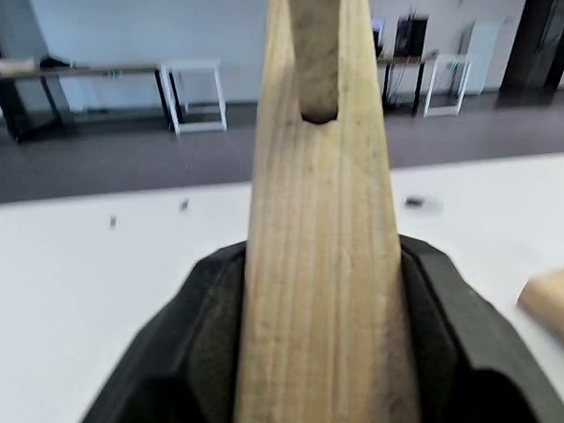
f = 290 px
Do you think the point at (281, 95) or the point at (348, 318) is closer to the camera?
The point at (348, 318)
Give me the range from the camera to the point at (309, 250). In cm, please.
7.5 cm
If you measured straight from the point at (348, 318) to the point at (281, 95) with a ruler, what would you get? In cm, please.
7.0 cm
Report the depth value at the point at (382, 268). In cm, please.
7.2 cm
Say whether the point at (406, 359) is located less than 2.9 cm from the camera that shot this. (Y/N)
N
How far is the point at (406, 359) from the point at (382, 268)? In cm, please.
2.2 cm
